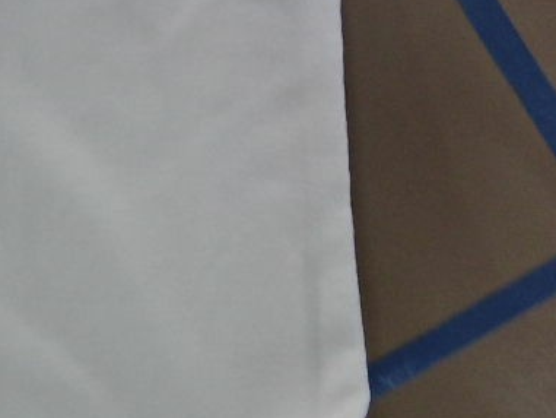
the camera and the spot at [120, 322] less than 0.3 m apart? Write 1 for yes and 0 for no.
1
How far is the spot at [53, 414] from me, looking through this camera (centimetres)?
About 20.9 cm from the camera.
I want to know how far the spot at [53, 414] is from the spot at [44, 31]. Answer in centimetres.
It comes to 12.0 cm.
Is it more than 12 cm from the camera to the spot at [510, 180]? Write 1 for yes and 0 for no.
1
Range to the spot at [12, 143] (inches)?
It's 8.0 in away.
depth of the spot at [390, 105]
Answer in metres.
It's about 0.208 m away.
